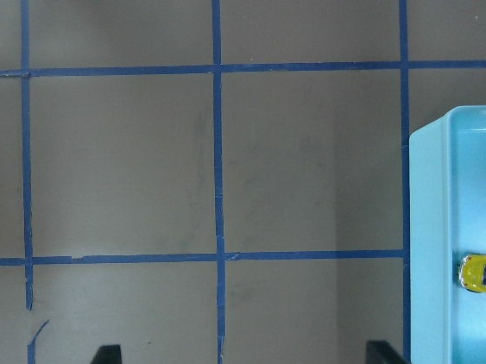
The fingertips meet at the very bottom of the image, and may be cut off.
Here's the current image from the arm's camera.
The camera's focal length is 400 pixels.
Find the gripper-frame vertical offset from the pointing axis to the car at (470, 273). Down 54 millimetres.
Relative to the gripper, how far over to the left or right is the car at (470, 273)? Right 304 millimetres.
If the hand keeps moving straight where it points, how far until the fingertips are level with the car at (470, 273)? 324 millimetres.
